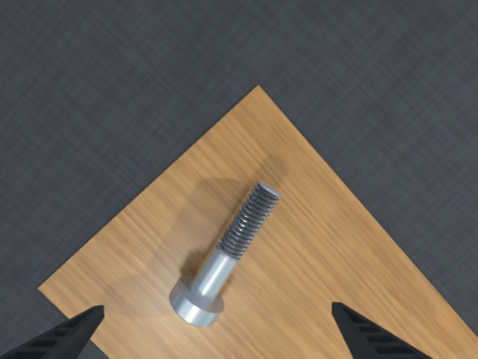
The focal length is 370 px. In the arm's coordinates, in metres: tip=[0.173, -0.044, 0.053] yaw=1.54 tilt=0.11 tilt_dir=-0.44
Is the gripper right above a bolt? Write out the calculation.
Bolt: pixel (222, 260)
Going straight down, the gripper lands at: (228, 249)
Gap right in the image ≈ -0.004 m
Gap up in the image ≈ -0.007 m
Image right, in the arm's axes = (cos(yaw), sin(yaw)) = (cos(1.54), sin(1.54)) = (0.031, 1.000)
Image up, in the arm's axes = (-sin(yaw), cos(yaw)) = (-1.000, 0.031)
Move = gap right × image right + gap up × image up = -0.004 × (0.031, 1.000) + (-0.007) × (-1.000, 0.031) = (0.007, -0.004) m
New position = tip + move = (0.173, -0.044) + (0.007, -0.004) = (0.180, -0.048) m
Distance to move = √(0.007² + (-0.004)²) = 0.008 m
Lined up (within 0.02 m)? 0.008 < 0.02, so yes
